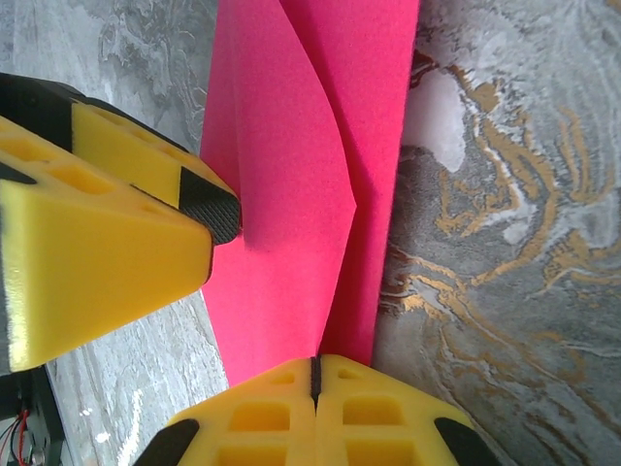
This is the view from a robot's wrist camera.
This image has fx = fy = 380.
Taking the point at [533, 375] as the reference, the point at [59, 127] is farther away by 5.1 cm.
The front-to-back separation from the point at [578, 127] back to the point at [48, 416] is 25.7 cm.
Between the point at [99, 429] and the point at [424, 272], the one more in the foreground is the point at [424, 272].
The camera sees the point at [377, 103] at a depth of 8.1 cm.
